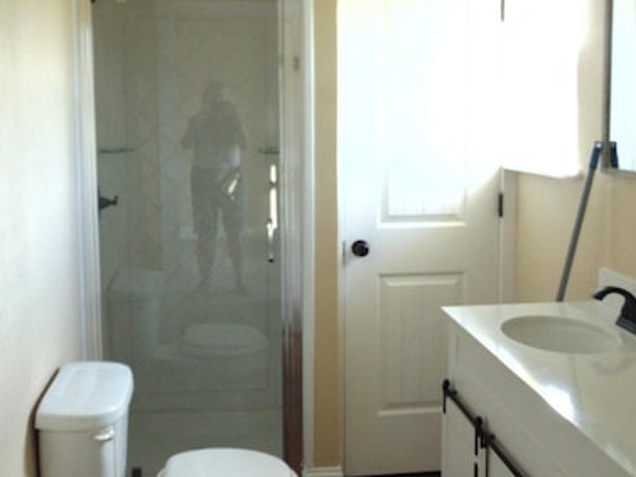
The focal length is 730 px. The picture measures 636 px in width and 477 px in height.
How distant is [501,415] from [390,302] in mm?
1182

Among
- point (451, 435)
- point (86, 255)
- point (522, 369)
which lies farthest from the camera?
point (86, 255)

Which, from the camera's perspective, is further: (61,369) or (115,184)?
(115,184)

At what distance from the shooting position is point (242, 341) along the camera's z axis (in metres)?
3.12

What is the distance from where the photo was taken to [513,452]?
66.4 inches

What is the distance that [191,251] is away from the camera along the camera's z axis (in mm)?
3029

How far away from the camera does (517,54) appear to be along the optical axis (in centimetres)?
280

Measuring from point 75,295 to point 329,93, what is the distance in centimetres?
114

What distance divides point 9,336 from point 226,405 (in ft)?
5.34

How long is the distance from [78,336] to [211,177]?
0.81m

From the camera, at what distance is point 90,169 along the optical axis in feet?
8.74

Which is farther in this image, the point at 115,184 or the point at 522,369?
the point at 115,184

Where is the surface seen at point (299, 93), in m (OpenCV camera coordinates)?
(-0.07, -0.55, 2.72)

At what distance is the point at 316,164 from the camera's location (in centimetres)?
263

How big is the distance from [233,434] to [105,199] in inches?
45.0

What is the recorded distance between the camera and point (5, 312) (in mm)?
1640

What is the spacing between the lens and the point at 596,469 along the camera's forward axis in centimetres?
131

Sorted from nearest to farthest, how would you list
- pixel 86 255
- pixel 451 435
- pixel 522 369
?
pixel 522 369 < pixel 451 435 < pixel 86 255

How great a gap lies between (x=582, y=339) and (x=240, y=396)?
5.33ft

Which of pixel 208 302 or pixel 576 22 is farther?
pixel 208 302

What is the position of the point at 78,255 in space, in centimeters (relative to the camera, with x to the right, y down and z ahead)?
(-85, 6, 259)

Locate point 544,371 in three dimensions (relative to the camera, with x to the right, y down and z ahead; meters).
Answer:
(0.49, 0.29, 1.62)

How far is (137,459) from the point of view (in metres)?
3.05
